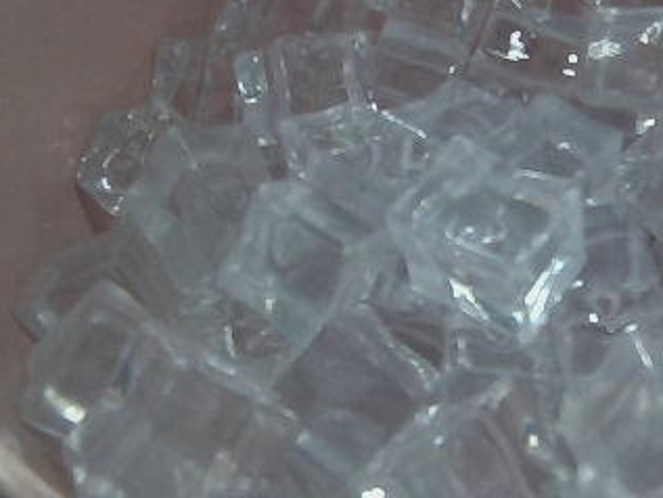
Question: Given 0.08 metres, is the spot at pixel [636, 381] nearer the camera than that? Answer yes or no.
Answer: no

Question: If you measured from the camera, would the spot at pixel [490, 19] or the spot at pixel [111, 402] be closer?
Answer: the spot at pixel [111, 402]

Question: please estimate depth for the spot at pixel [74, 233]
Give it in m.
Answer: approx. 0.192 metres

Question: Checking: how far is the spot at pixel [333, 78] from my camera right now? Give it in m.
Answer: approx. 0.206 metres

Question: Which is nearest the camera out of the spot at pixel [590, 373] and the spot at pixel [59, 210]?
Answer: the spot at pixel [590, 373]

